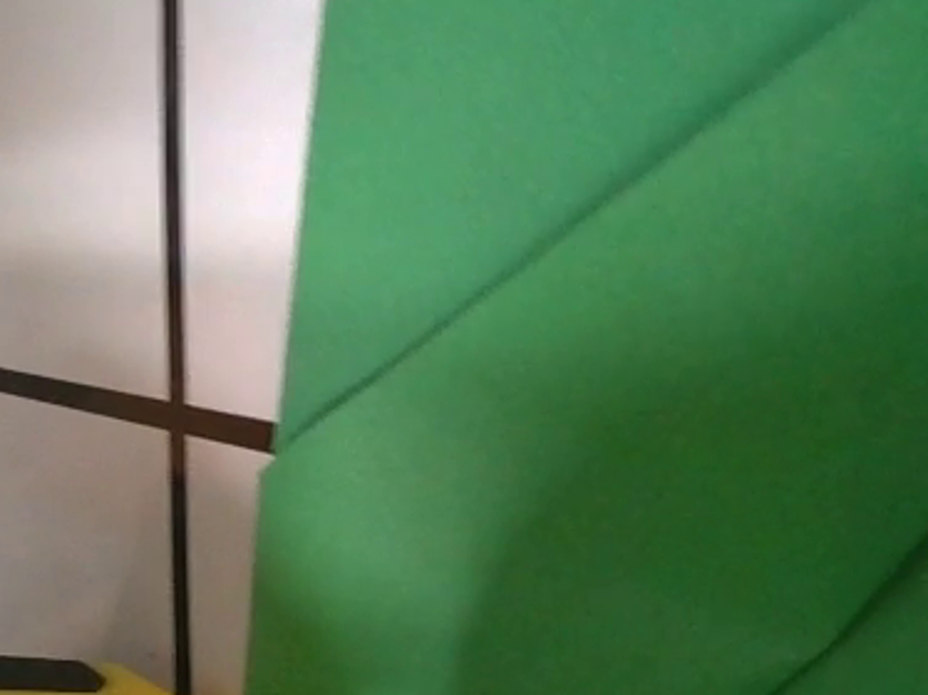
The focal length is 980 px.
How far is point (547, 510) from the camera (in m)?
0.090
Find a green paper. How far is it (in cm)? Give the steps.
Pixel: (636, 477)
Edge pixels: (635, 183), (925, 530)
Span in pixels = √((925 − 635)² + (530 − 183)²) = 452 px
Actual span ≈ 3.5 cm
Depth = focal length × actual span ÷ span in pixels = 980 × 3.5 ÷ 452 = 7.6 cm
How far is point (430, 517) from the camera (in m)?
0.098
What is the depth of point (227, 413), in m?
0.123
